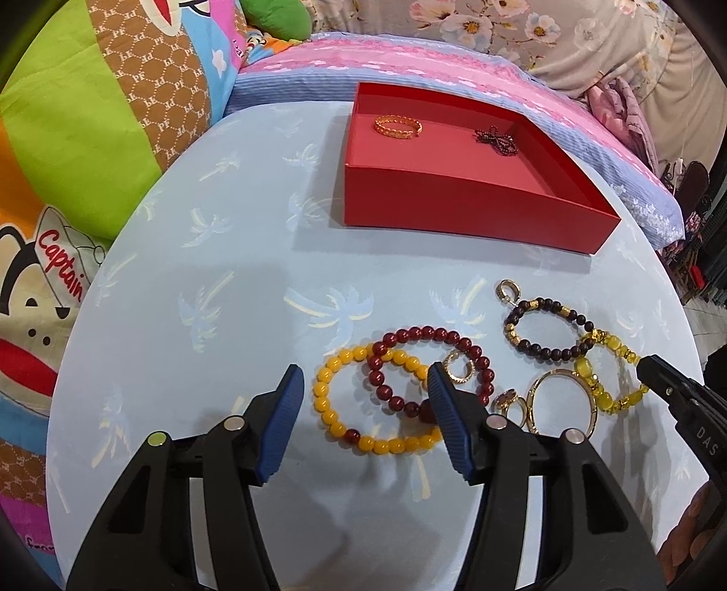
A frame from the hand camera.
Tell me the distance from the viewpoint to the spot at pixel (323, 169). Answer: About 23.6 cm.
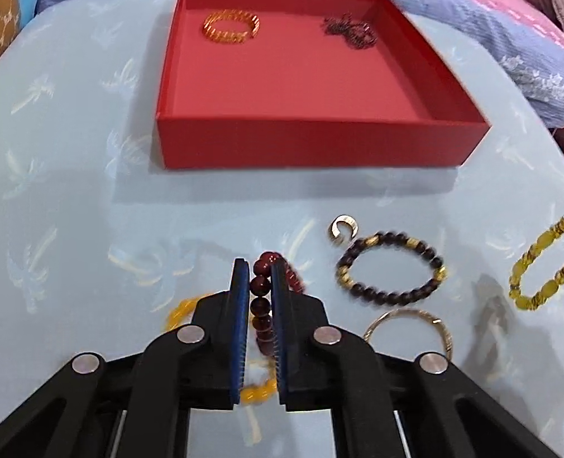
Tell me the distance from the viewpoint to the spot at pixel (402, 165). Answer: About 25.0 cm.
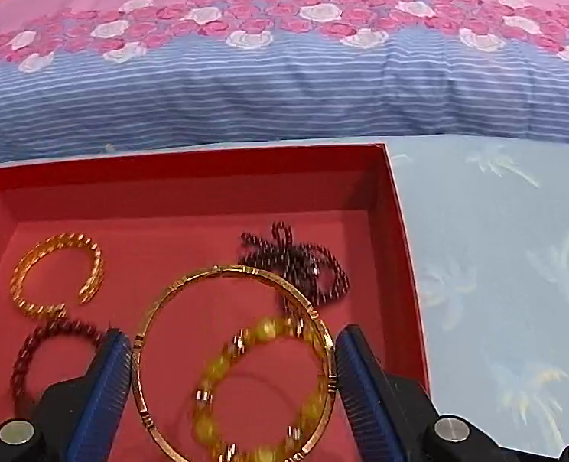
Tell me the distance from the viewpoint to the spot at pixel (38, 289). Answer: About 24.9 cm.
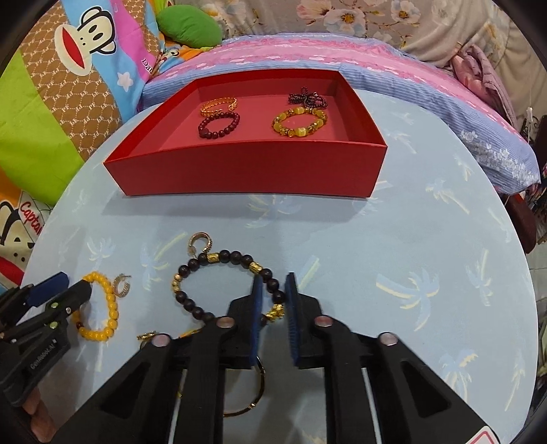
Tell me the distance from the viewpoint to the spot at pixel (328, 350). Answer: About 6.4 cm.
